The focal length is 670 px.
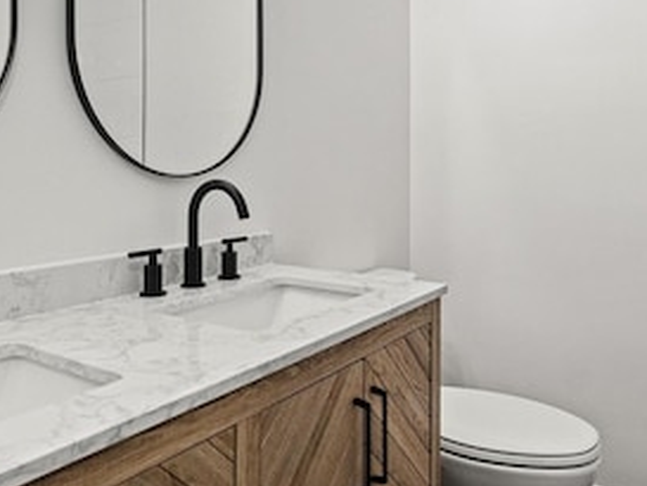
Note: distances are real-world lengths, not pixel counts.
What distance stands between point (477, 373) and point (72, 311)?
153 centimetres

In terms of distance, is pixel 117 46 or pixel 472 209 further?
pixel 472 209

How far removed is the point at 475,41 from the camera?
2.26m

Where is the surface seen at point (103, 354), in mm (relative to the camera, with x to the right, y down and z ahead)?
(-318, 156, 1002)

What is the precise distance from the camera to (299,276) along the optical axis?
1621mm

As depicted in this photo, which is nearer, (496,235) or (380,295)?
(380,295)

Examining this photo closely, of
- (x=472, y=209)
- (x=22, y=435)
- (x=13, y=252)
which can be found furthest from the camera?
(x=472, y=209)

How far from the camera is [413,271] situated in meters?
2.49

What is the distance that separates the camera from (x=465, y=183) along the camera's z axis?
2.34m

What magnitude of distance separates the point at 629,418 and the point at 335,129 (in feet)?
4.10

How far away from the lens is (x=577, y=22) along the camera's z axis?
205 cm

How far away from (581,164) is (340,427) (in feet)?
4.39

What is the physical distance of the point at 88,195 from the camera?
4.46 feet

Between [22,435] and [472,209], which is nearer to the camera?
[22,435]

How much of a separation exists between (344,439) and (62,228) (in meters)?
0.66

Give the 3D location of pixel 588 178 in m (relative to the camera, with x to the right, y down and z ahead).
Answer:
(0.83, -0.21, 2.09)

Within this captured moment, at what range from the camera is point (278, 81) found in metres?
1.82

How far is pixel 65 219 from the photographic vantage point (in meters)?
1.32

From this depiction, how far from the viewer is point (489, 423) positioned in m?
1.83

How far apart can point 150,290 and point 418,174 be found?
131 cm

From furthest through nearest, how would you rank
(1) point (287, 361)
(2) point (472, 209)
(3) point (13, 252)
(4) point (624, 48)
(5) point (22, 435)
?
(2) point (472, 209) > (4) point (624, 48) > (3) point (13, 252) > (1) point (287, 361) > (5) point (22, 435)

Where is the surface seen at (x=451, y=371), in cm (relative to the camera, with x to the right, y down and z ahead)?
(46, 44, 245)

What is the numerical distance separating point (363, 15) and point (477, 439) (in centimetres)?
133
